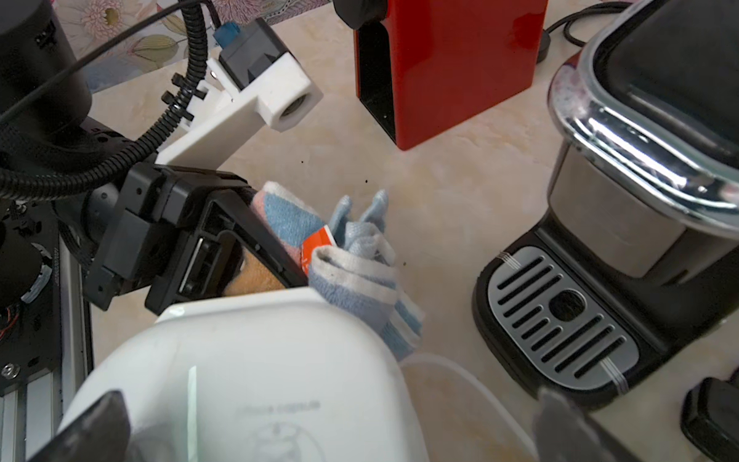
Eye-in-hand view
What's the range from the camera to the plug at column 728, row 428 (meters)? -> I'd estimate 0.275 m.
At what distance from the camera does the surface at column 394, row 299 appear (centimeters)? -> About 19.9 cm from the camera.
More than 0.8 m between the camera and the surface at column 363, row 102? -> nope
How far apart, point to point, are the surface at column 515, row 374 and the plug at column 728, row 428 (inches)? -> Around 4.5 in.
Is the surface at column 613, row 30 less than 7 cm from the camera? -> nope
